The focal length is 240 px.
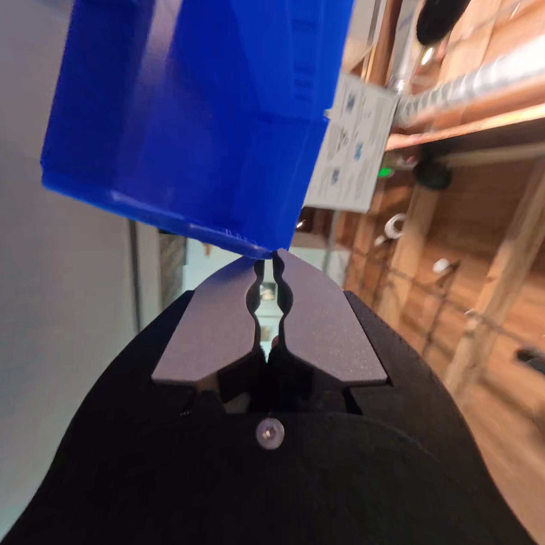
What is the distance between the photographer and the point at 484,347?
7.781 ft

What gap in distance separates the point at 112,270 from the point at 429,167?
10.456 feet

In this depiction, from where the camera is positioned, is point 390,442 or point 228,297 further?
point 228,297

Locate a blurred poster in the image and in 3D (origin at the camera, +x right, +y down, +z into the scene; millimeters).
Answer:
(352, 147), at (195, -307, 585)

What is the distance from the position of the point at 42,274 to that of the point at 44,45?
22.9cm

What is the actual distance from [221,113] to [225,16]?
0.07 metres

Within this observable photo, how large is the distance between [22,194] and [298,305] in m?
0.29

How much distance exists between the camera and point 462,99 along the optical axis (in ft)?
6.62

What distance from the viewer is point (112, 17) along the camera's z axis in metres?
0.07

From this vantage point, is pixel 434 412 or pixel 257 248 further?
pixel 257 248

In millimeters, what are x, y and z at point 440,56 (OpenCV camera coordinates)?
(1874, -2416, 2663)

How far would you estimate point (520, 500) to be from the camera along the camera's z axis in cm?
212.0

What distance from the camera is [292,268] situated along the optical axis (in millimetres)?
109

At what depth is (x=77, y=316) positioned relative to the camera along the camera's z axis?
0.33 m

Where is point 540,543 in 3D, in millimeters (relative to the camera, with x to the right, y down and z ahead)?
(2099, 2114, 1979)

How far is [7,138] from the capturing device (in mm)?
204

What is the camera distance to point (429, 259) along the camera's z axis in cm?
319.2
